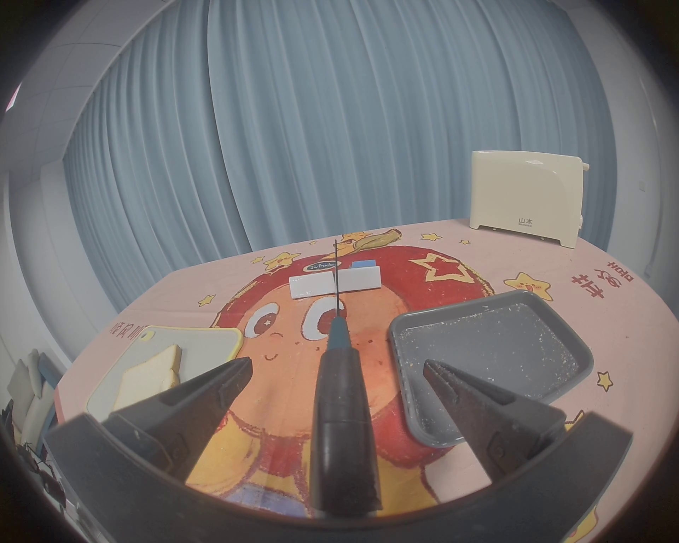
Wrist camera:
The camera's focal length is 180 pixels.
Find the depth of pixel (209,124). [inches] 26.1 in or so.
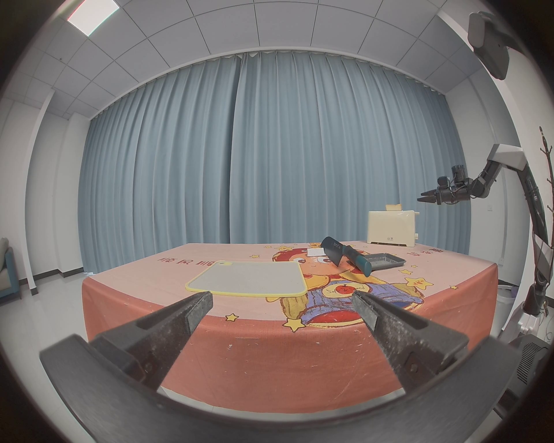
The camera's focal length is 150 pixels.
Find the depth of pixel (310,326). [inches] 6.6 in or so.
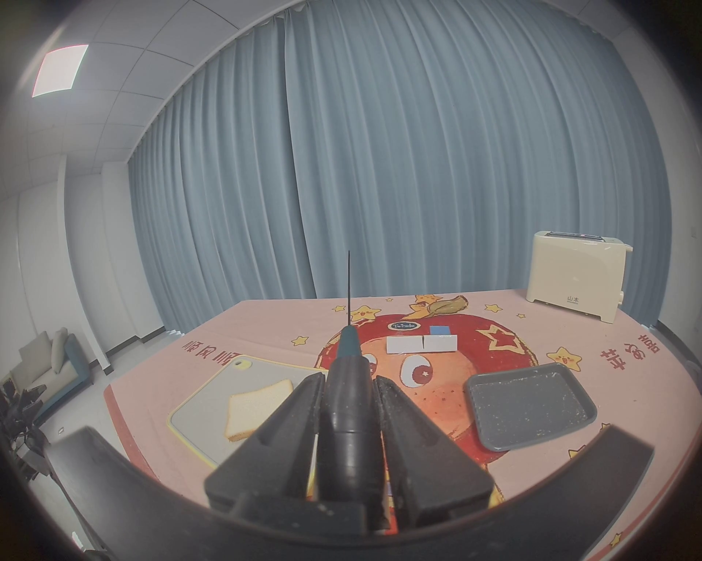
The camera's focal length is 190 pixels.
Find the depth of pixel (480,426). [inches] 5.5 in or so.
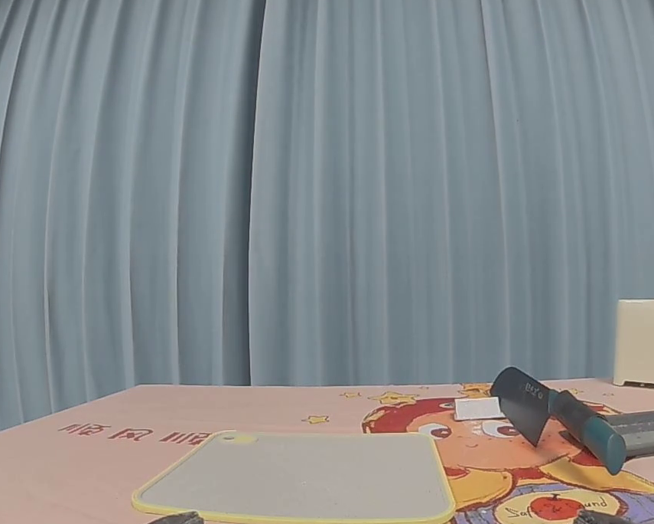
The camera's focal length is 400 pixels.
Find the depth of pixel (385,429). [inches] 17.3 in or so.
